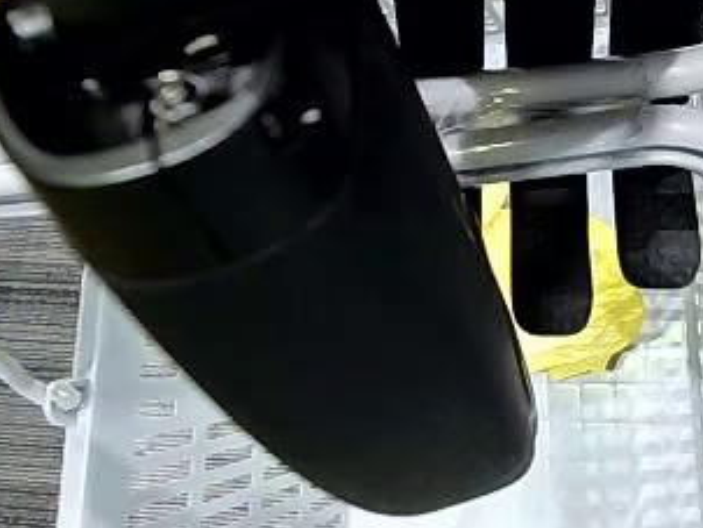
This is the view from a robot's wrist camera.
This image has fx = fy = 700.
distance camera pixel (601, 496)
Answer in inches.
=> 19.0 inches.
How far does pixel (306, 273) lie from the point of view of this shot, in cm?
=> 7.1 centimetres.
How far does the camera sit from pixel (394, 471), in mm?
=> 104 millimetres.
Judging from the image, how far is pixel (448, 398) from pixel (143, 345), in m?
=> 0.272 metres.
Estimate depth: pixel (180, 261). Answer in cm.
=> 6.7 centimetres.
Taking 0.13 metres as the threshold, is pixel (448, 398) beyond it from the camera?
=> No.
